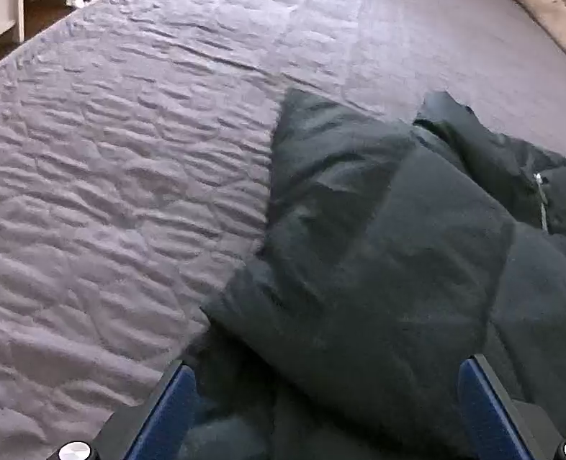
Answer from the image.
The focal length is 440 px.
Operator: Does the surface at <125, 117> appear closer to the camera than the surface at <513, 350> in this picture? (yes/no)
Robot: No
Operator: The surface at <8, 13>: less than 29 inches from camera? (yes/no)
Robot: No
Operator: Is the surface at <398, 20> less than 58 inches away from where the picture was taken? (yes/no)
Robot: Yes
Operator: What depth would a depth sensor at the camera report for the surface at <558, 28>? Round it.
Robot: 45 inches
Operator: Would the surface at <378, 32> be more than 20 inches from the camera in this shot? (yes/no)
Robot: Yes
